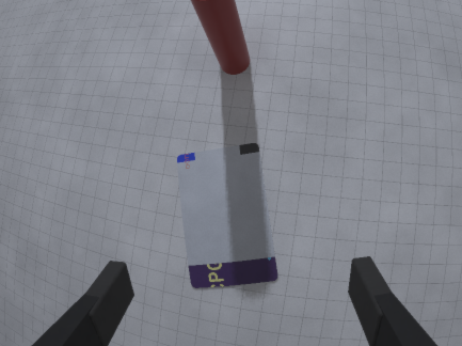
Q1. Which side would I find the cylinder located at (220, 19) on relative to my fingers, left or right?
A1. left

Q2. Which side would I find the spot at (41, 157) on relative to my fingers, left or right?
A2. left

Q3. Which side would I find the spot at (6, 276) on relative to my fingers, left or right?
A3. left

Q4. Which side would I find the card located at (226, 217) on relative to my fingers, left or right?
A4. left

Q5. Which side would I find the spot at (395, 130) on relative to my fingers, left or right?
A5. right

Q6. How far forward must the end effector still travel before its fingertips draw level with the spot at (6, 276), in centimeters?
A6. 6.8 cm

